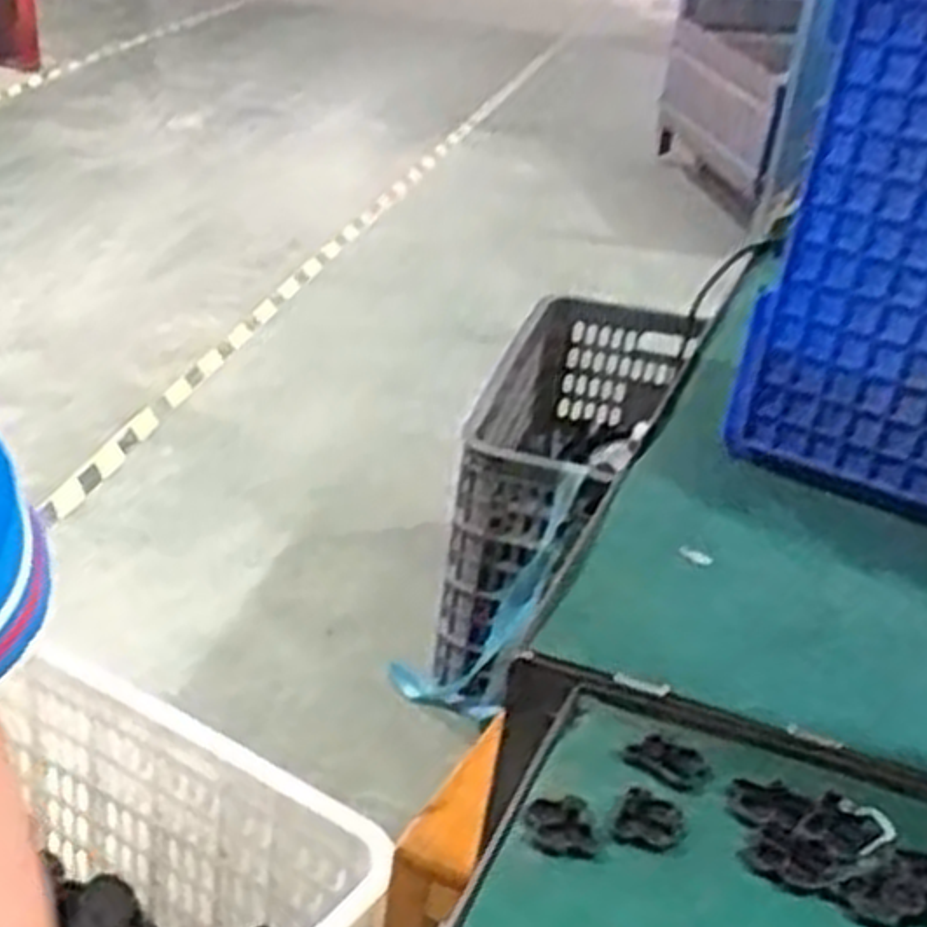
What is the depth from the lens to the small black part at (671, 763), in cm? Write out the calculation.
Opposite edges: (627, 744), (707, 784)
Physical size across the view ≈ 3.7 cm
Size in the image = √((707 − 627)² + (784 − 744)²) = 89 px
Focal length ≈ 1340 px
Distance = focal length × physical size ÷ size in the image = 1340 × 3.7 ÷ 89 = 55.7 cm
